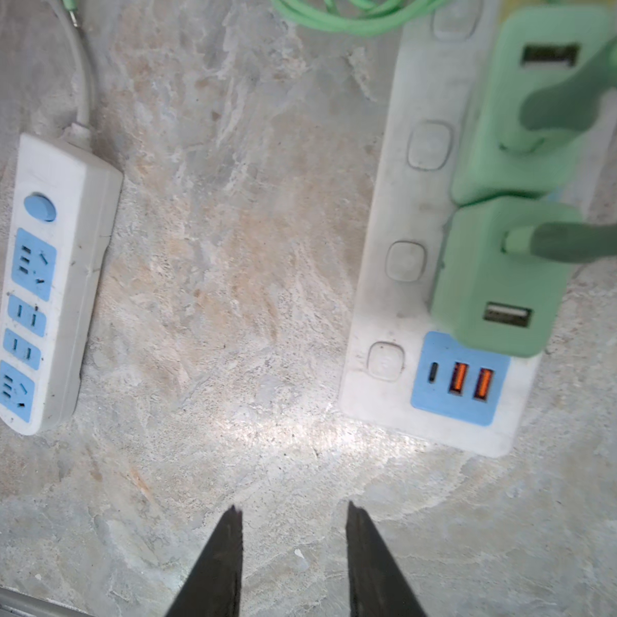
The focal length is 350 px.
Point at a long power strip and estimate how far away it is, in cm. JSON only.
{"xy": [447, 43], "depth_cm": 13.0}
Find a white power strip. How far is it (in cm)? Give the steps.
Pixel: (66, 194)
Edges: (39, 431), (72, 145)
Span in the image = √((72 − 39)² + (431 − 145)²) = 288 px
Real span ≈ 18.3 cm
Depth = focal length × real span / span in the image = 350 × 18.3 / 288 = 22.2 cm
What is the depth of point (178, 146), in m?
0.207
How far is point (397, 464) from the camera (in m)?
0.201
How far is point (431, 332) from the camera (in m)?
0.152
